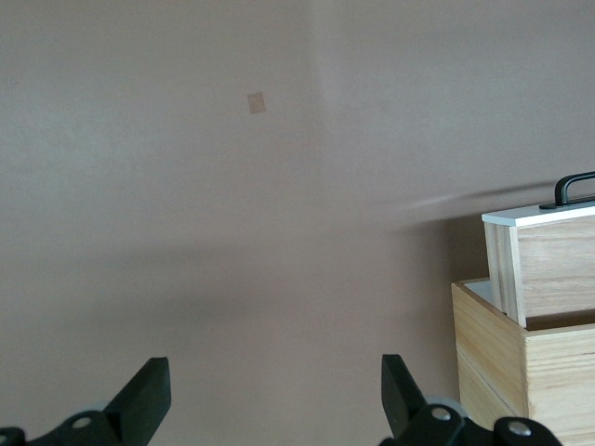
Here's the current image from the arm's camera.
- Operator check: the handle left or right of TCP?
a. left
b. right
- b
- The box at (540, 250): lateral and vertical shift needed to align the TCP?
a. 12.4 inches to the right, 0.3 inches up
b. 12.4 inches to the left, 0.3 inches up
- a
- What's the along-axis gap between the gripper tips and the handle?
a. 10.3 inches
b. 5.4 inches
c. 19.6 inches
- a
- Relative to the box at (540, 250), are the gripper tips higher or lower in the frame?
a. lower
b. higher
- a
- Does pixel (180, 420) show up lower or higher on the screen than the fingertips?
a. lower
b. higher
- a
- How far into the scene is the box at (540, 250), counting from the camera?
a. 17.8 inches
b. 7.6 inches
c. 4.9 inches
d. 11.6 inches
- a
